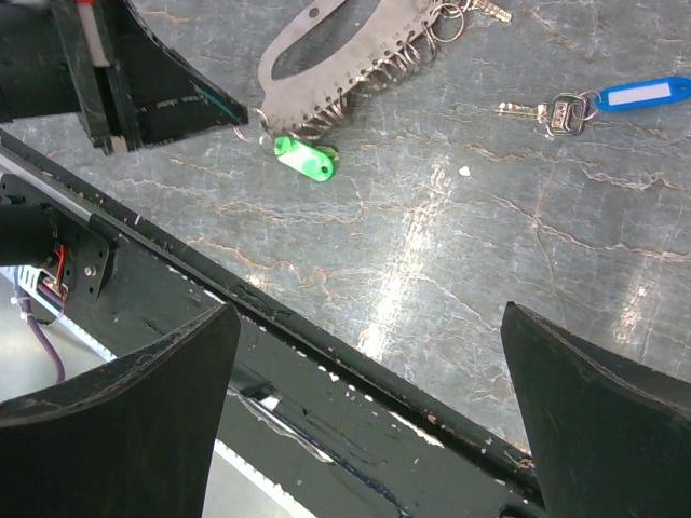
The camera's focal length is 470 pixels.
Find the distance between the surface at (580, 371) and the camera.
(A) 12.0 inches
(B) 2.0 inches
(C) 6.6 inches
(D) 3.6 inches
(D) 3.6 inches
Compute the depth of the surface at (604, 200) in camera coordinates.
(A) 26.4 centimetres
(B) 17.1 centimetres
(A) 26.4 centimetres
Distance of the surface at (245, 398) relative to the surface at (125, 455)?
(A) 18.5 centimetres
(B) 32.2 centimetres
(B) 32.2 centimetres
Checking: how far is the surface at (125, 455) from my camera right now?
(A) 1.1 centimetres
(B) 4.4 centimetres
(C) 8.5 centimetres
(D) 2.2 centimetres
(C) 8.5 centimetres
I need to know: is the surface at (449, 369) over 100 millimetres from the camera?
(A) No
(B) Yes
(B) Yes
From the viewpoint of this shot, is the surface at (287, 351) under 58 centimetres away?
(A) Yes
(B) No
(A) Yes
